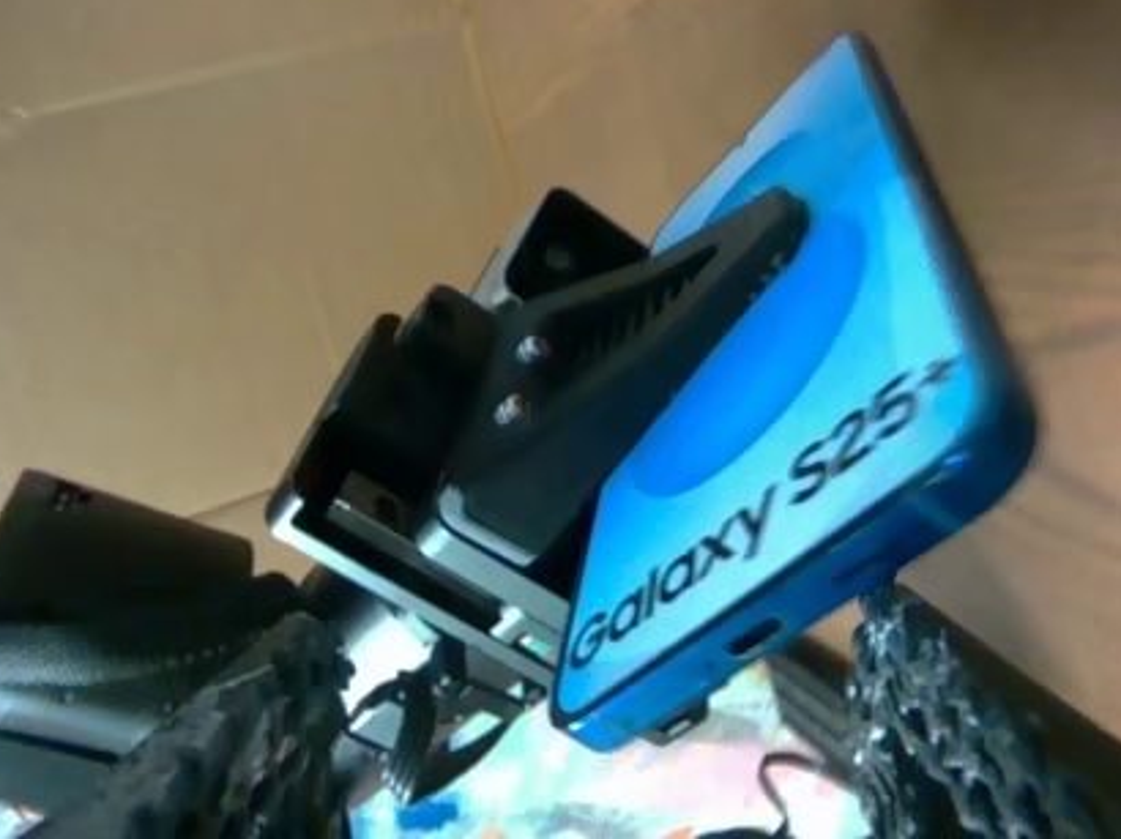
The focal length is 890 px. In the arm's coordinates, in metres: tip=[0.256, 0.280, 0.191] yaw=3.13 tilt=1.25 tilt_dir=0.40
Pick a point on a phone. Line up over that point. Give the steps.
Phone: pixel (838, 441)
Going straight down, the gripper lands at: (780, 591)
Error right in the picture ≈ -0.011 m, after correcting for the viewing angle (in raw pixels, the point is right of the landing spot)
Error up in the picture ≈ 0.009 m
Picture right, in the arm's axes = (cos(yaw), sin(yaw)) = (cos(3.13), sin(3.13)) = (-1.000, 0.012)
Picture up, in the arm's axes = (-sin(yaw), cos(yaw)) = (-0.012, -1.000)
Move = error right · picture right + error up · picture up = -0.011 · (-1.000, 0.012) + 0.009 · (-0.012, -1.000) = (0.011, -0.009) m
New position = tip + move = (0.256, 0.280) + (0.011, -0.009) = (0.267, 0.271) m
Length of the move = √(0.011² + (-0.009)²) = 0.014 m
Lined up before moving (within 0.02 m)? 0.014 < 0.02, so yes
